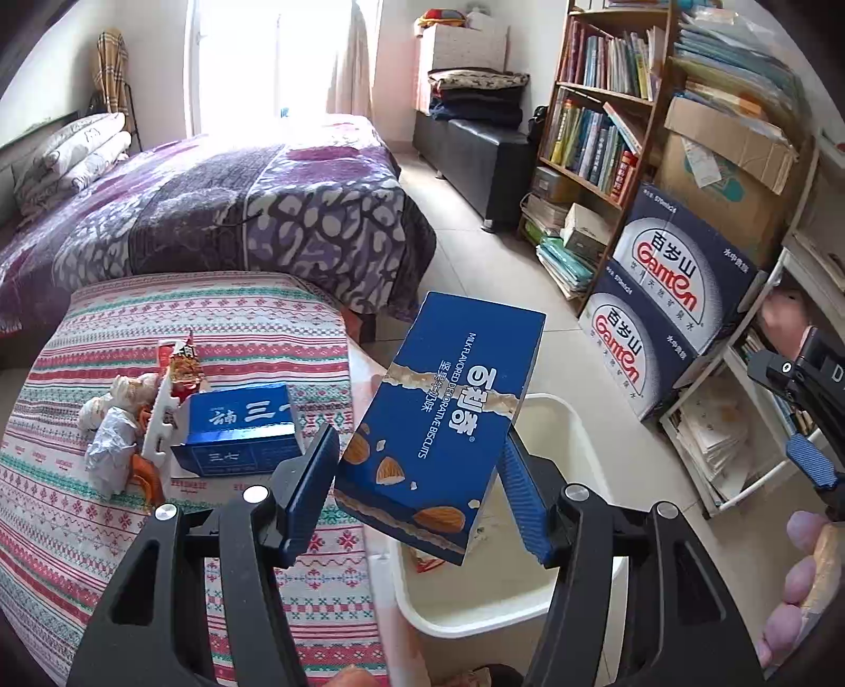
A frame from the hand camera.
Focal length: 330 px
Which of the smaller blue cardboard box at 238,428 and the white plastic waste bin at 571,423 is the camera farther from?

Between the white plastic waste bin at 571,423 and the smaller blue cardboard box at 238,428, the one that lies farther from the camera is the white plastic waste bin.

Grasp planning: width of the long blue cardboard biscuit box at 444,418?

The estimated width of the long blue cardboard biscuit box at 444,418 is 2.0 in.

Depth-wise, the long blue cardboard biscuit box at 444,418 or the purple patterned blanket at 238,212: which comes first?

The nearer to the camera, of the long blue cardboard biscuit box at 444,418 and the purple patterned blanket at 238,212, is the long blue cardboard biscuit box.

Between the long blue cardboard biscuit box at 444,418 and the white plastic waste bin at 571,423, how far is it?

The actual distance between the white plastic waste bin at 571,423 and the long blue cardboard biscuit box at 444,418 is close to 11.0 in.

